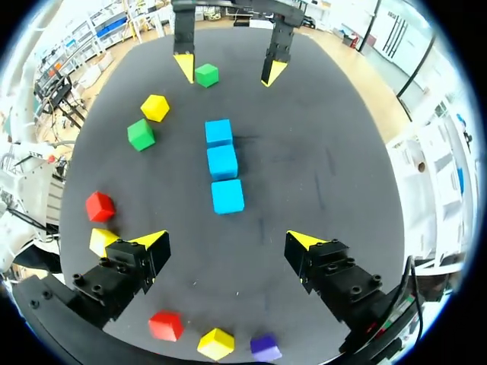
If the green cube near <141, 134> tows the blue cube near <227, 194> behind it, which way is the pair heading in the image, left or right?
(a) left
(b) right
(a) left

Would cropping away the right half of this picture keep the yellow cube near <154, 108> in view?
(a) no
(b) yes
(b) yes

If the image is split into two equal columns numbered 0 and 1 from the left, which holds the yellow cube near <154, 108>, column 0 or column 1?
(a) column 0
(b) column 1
(a) column 0

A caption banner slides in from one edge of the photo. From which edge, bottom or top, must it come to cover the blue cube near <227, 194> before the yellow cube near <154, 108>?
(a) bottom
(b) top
(a) bottom

